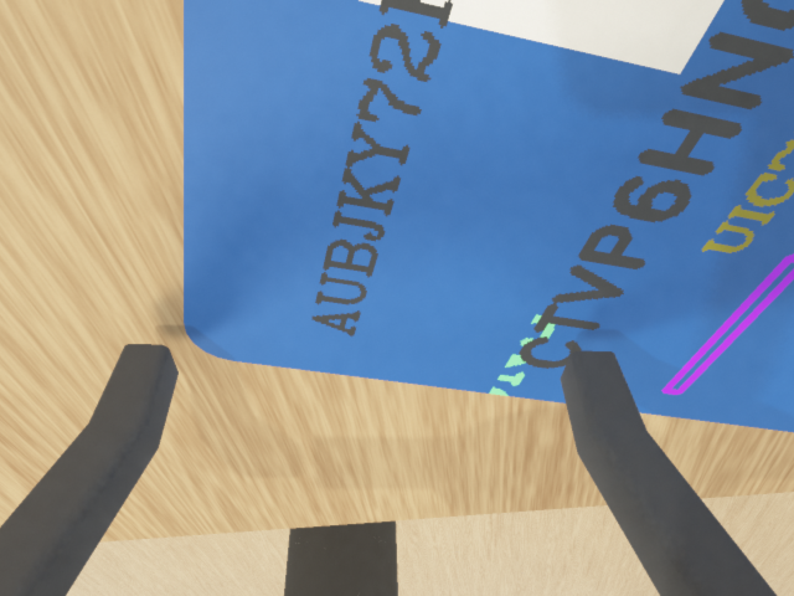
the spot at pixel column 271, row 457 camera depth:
186 millimetres.
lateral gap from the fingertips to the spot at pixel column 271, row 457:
Left: 30 millimetres.
